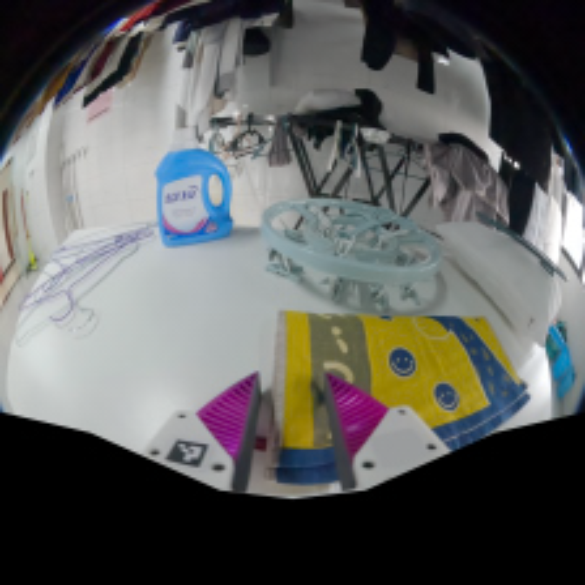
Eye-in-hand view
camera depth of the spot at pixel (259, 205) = 1528 mm
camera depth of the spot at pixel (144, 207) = 1495 mm
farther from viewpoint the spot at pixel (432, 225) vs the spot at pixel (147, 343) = the spot at pixel (432, 225)
